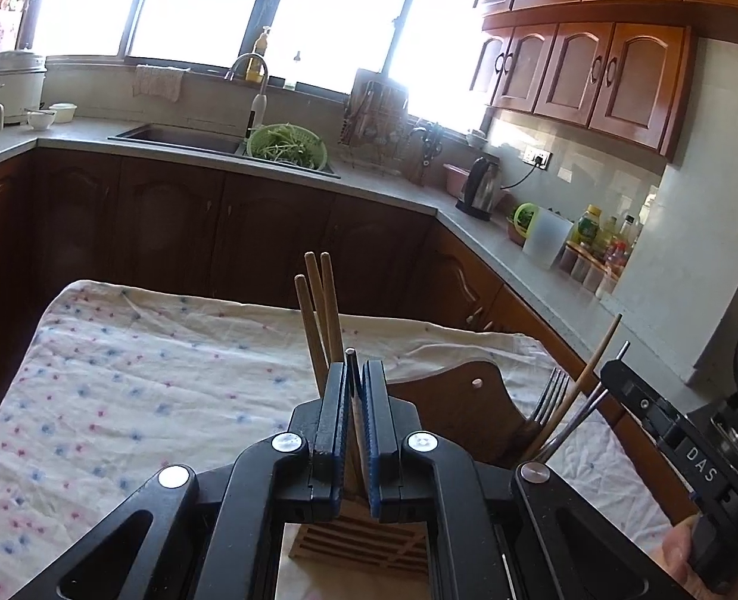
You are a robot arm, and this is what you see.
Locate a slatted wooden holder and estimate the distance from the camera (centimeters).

column 357, row 546, 21 cm

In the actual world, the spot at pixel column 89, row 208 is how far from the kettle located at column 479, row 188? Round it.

142 cm

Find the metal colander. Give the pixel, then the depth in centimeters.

This photo doesn't show any metal colander.

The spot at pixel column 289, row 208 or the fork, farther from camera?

the spot at pixel column 289, row 208

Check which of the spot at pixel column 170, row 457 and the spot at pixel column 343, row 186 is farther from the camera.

the spot at pixel column 343, row 186

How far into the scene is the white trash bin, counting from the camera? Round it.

This photo doesn't show any white trash bin.

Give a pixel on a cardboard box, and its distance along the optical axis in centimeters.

I don't see any cardboard box in this image.

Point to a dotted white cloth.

column 129, row 394

